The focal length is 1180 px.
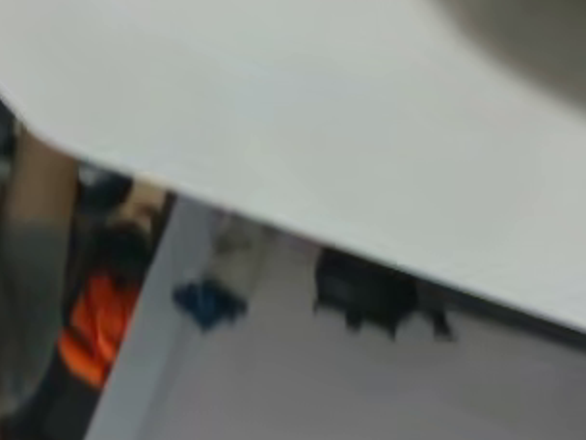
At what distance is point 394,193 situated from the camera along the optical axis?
52.0 cm

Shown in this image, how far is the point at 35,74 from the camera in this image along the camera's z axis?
1.789 feet

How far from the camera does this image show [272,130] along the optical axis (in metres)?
0.50

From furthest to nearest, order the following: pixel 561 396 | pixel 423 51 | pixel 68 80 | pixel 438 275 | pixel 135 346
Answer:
pixel 135 346
pixel 561 396
pixel 438 275
pixel 68 80
pixel 423 51

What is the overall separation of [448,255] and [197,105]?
157mm

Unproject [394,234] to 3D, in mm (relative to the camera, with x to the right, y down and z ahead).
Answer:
(50, 7, 581)

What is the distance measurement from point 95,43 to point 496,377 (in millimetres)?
976

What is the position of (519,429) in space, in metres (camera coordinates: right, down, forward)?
(0.258, 0.239, 1.346)

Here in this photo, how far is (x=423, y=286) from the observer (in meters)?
1.37

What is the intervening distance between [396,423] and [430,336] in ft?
0.36

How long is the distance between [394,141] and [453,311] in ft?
3.12

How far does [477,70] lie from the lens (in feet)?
1.21

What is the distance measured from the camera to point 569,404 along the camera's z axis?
4.383ft

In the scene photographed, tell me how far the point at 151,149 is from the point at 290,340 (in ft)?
2.85

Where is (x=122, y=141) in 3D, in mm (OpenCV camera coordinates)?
(-87, -40, 605)

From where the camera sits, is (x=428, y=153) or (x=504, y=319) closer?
(x=428, y=153)

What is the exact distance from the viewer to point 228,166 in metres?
0.58

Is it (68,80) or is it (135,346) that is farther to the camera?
(135,346)

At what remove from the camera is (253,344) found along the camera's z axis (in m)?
1.46

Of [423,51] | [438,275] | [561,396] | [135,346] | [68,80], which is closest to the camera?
[423,51]

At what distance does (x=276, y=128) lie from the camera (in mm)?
496

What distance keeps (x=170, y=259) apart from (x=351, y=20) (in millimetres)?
1167
